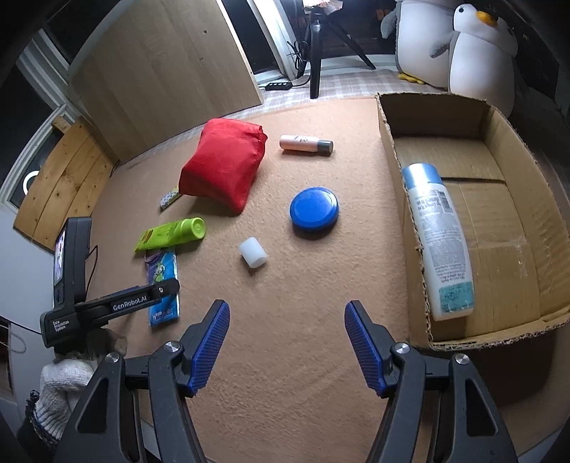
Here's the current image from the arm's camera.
i need the depth for point (x=291, y=393)
A. 8.8 centimetres
B. 16.0 centimetres
C. 4.8 centimetres
D. 29.0 centimetres
-> B
Which of point (x=287, y=229) or point (x=405, y=84) is the shorter distance from the camera?
A. point (x=287, y=229)
B. point (x=405, y=84)
-> A
How far back from the lens is point (x=463, y=310)?
A. 11.7 centimetres
B. 16.9 centimetres
-> A
